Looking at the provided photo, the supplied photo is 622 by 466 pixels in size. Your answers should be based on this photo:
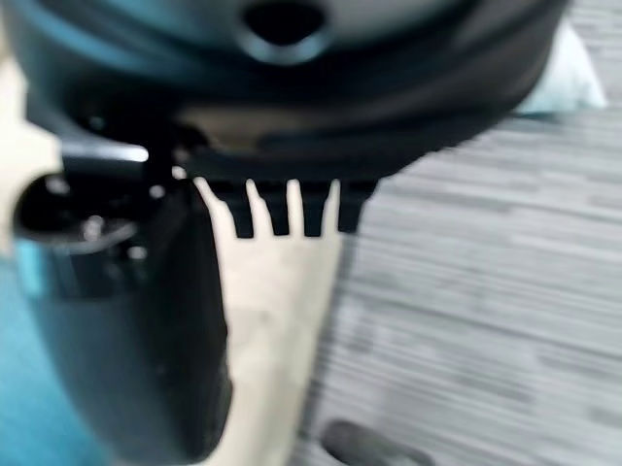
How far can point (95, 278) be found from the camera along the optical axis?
57 mm

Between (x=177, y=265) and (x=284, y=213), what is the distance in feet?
0.140

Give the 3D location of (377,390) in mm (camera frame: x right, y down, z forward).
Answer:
(131, 288, 574)

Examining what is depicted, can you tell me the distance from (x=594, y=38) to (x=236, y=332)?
45.03 inches

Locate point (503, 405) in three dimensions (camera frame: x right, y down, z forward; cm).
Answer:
(34.5, 28.9, 52.3)

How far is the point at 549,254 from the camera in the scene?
60.0cm

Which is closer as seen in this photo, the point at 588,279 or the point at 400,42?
the point at 400,42

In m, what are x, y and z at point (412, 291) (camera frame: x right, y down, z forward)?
(0.219, 0.104, 0.629)

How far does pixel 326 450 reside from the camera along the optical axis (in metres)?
0.558

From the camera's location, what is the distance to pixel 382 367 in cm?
58.7

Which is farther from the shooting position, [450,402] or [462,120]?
[450,402]

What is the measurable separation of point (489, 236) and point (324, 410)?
50.3 cm

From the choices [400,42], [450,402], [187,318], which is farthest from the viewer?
[450,402]

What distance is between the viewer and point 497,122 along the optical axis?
6.5 centimetres

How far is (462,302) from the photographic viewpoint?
23.66 inches

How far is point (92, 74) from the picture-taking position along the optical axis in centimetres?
4.1

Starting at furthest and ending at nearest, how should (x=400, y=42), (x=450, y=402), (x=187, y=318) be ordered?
(x=450, y=402), (x=187, y=318), (x=400, y=42)

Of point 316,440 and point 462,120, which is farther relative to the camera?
point 316,440

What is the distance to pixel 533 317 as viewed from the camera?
0.564 metres

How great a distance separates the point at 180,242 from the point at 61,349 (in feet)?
0.109

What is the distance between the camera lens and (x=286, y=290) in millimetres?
341

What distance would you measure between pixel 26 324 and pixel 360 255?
0.570m

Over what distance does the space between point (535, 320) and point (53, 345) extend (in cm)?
70.7
